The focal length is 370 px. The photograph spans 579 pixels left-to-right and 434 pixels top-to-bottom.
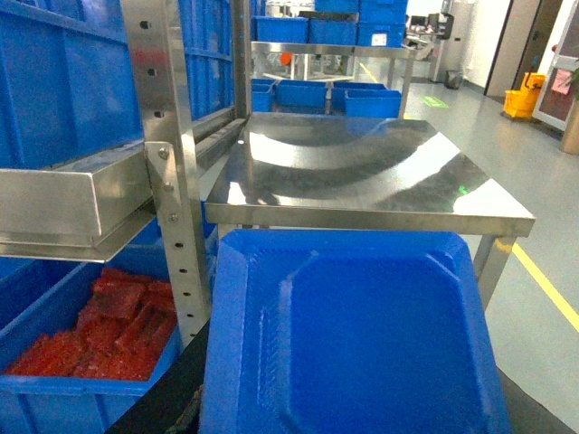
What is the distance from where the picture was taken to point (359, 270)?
65mm

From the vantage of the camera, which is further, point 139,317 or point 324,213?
point 139,317

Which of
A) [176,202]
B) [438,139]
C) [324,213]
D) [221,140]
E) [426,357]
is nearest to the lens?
[426,357]

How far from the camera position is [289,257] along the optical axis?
6.6 centimetres

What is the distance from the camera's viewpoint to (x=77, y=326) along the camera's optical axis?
33.07 inches

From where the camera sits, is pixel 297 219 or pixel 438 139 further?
pixel 438 139

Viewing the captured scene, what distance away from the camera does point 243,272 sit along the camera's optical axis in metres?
0.065

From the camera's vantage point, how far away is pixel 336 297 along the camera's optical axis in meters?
0.064

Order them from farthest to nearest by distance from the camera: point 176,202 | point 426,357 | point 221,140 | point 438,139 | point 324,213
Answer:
point 438,139 → point 221,140 → point 324,213 → point 176,202 → point 426,357

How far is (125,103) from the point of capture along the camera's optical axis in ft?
1.955

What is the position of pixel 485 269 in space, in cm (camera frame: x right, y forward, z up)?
(34.2, 66.7, -8.1)

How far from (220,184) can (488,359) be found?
63.9cm

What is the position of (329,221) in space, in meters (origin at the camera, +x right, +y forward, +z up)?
(0.053, 0.616, 0.008)

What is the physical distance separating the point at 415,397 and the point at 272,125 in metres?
1.023

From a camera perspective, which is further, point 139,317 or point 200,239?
point 139,317

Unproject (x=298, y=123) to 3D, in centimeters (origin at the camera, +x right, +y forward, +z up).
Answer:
(0.2, 105.2, 29.5)

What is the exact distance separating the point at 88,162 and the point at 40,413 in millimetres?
508

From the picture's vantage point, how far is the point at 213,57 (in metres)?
0.933

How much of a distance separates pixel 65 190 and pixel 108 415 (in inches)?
18.40

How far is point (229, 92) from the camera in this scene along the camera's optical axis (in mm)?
1175

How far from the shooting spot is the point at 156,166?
48.2 centimetres

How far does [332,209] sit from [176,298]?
29.9 cm

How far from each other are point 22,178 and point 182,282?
0.946ft
